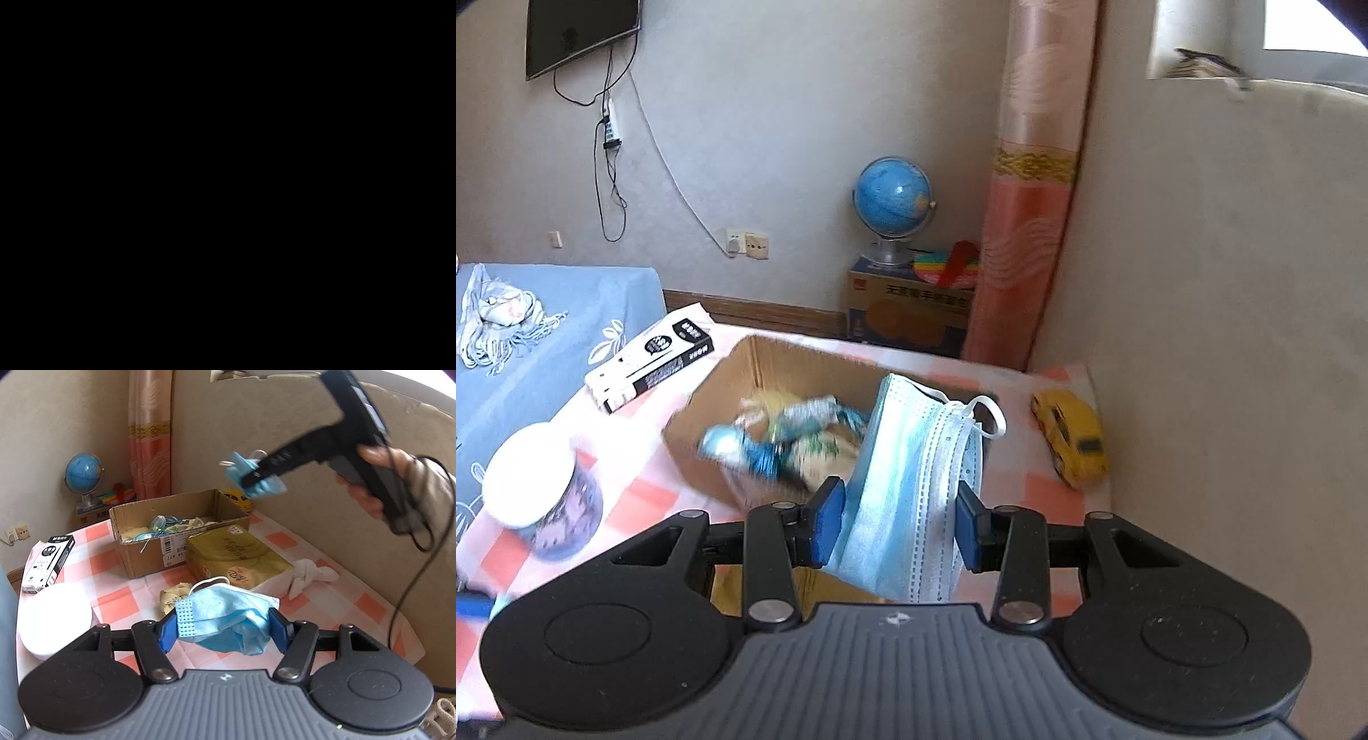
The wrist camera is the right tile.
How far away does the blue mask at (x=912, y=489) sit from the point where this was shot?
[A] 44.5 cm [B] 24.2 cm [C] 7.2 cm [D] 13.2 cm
D
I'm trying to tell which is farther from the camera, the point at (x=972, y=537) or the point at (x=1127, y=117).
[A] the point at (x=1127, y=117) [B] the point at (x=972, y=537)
A
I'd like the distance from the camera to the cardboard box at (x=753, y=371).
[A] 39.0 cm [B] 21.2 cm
A
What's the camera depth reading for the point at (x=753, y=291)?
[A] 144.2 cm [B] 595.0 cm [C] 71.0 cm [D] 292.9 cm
A
